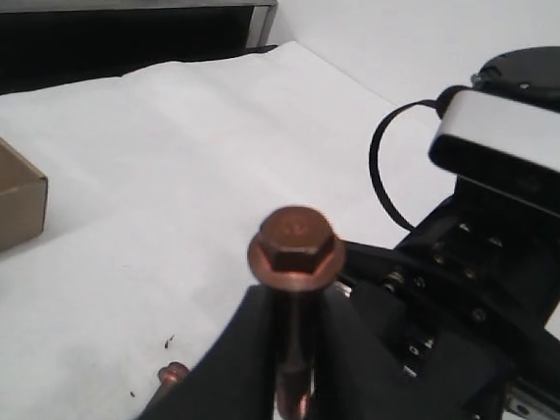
[request] Estimate depth: the copper bolt at pixel (295, 256). I need it in meters.
[reply] 0.090
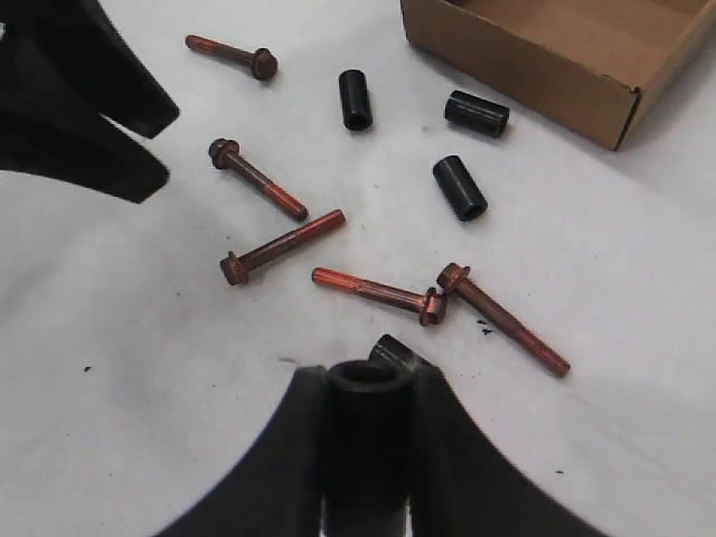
[request] Estimate depth: the black sleeve at pixel (365, 459). I need it in meters.
[reply] 0.107
